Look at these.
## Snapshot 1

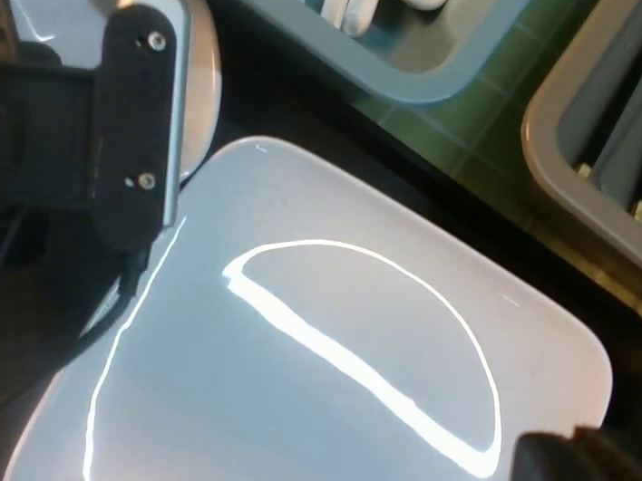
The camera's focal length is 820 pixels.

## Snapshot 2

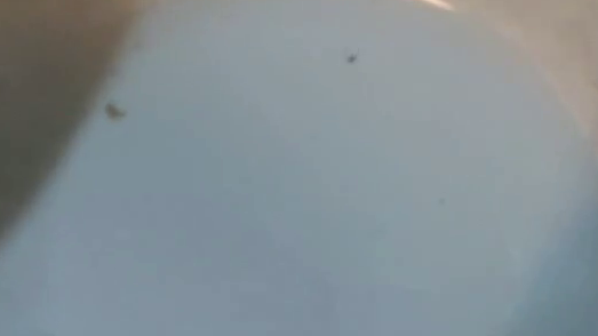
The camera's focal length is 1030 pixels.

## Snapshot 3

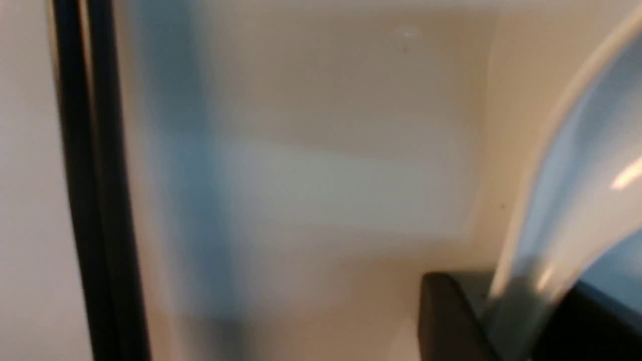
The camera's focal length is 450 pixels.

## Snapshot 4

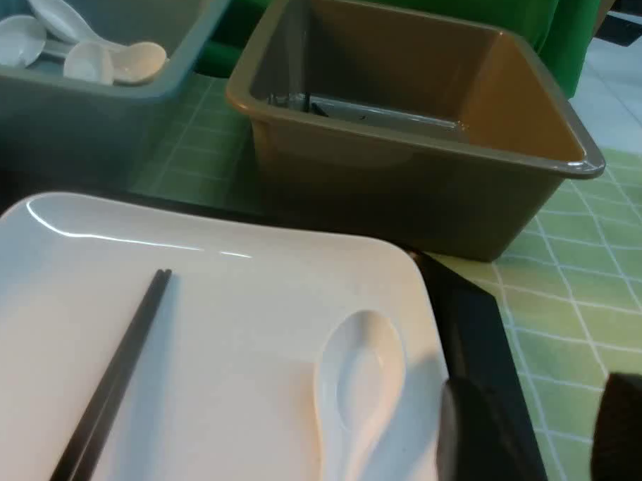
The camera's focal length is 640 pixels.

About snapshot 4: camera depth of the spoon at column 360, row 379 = 31.1 cm
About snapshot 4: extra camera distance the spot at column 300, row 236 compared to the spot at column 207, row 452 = 11.5 cm
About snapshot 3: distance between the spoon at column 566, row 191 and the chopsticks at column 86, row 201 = 9.7 cm
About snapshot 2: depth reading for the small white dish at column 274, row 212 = 12.7 cm
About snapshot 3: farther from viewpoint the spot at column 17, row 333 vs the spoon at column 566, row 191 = the spot at column 17, row 333
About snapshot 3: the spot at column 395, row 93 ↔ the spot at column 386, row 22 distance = 1.3 cm
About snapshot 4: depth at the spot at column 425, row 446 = 28.0 cm
